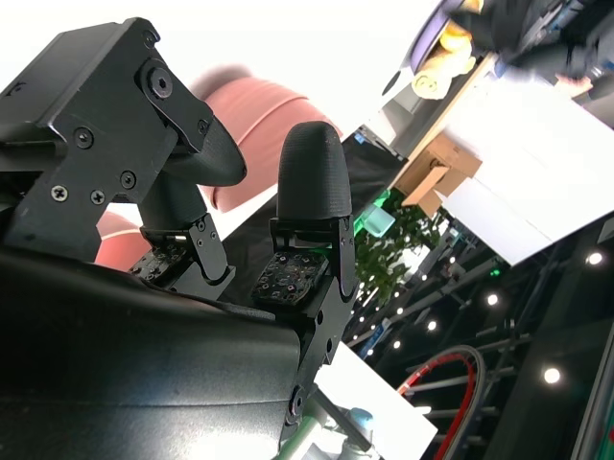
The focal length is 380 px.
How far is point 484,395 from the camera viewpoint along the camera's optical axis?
145.75 inches

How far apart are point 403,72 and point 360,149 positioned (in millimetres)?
448

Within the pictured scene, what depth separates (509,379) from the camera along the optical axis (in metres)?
3.713

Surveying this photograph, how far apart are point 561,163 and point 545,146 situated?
0.414 feet

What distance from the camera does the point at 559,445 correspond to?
2.681 metres

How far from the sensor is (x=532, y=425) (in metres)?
2.960

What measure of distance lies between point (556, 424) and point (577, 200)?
6.012ft

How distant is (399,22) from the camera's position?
52.9 centimetres

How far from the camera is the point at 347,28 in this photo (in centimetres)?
40.9

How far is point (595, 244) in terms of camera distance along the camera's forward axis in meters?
3.823

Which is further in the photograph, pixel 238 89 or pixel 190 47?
pixel 238 89

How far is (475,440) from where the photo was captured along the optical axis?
11.485 feet

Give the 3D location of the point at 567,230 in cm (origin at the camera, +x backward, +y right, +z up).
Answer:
(-216.9, 149.3, 1.2)

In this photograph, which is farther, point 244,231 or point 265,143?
point 244,231

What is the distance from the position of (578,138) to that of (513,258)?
34.80 inches

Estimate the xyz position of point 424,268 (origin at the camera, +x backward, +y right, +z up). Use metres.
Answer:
(-5.106, 1.548, -0.490)

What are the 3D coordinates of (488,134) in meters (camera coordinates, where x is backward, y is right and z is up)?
(-2.138, 1.018, 0.558)

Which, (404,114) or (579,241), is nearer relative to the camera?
(404,114)

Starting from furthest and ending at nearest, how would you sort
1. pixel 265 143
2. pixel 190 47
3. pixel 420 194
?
pixel 420 194, pixel 265 143, pixel 190 47

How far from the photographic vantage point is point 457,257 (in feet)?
16.044

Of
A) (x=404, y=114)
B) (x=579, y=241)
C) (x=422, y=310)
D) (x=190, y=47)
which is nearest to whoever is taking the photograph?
(x=190, y=47)

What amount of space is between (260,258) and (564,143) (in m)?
1.835

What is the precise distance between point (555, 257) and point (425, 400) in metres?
2.308
